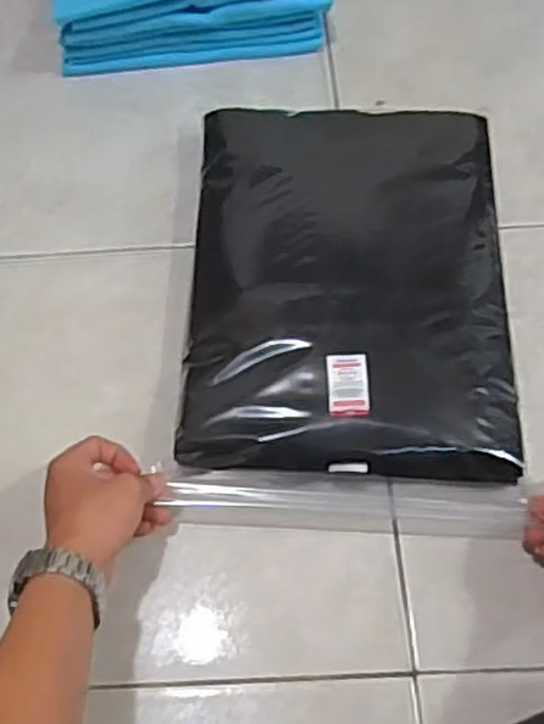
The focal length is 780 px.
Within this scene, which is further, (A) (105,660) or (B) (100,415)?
(B) (100,415)

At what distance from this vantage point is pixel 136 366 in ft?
2.282

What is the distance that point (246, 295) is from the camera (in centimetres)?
66.8

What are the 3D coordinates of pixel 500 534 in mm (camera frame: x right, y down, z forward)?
(180, 136, 628)

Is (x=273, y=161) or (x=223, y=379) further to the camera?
(x=273, y=161)

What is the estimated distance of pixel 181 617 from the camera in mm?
597

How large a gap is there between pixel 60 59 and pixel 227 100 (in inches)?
8.01

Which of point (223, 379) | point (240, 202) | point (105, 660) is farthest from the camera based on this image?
point (240, 202)

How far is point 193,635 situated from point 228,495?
0.111 metres

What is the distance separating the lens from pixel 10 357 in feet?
2.318

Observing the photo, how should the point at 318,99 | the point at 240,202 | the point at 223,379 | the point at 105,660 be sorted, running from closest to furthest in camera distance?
the point at 105,660 < the point at 223,379 < the point at 240,202 < the point at 318,99

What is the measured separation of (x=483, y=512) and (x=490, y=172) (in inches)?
12.94

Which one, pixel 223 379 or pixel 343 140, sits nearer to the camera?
pixel 223 379

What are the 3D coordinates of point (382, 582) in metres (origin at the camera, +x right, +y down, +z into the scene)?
(0.087, 0.174, 0.624)

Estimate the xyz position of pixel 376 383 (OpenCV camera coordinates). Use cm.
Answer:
(8.3, 1.7, 62.6)

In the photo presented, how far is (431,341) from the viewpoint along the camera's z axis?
649 mm

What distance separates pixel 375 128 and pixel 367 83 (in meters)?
0.131

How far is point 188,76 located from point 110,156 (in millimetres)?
129

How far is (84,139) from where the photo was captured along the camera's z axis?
811mm

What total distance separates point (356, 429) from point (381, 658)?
17.5cm

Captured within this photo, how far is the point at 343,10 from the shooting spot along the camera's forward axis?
34.90 inches

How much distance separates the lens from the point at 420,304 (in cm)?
66.5

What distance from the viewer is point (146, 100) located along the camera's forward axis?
0.827m
